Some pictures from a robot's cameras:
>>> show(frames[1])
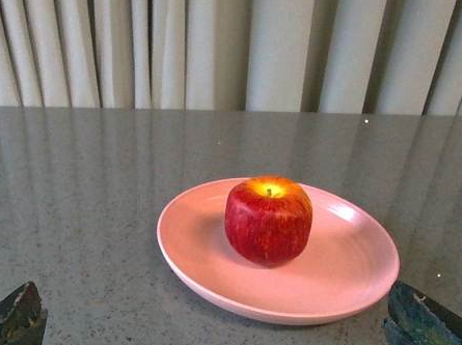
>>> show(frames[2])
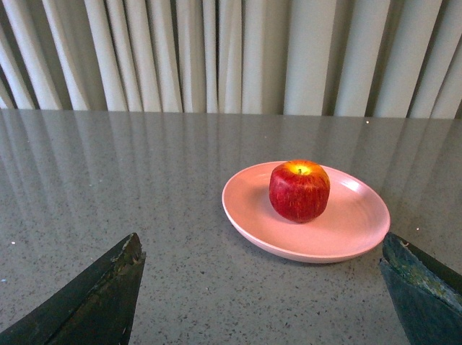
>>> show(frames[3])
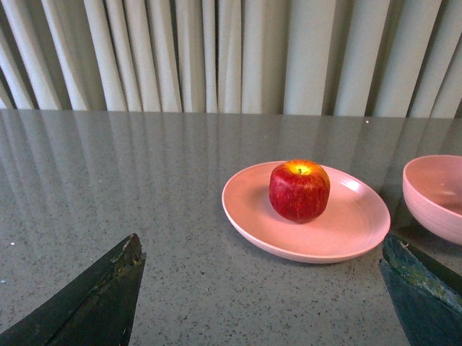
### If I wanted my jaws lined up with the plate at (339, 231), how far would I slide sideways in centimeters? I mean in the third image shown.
right 11.5 centimeters

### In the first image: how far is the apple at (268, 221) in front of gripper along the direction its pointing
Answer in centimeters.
approximately 17.7 centimeters

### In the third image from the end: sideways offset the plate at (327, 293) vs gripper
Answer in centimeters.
right 11.1 centimeters

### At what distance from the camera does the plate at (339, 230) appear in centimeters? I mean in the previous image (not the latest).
approximately 32.9 centimeters

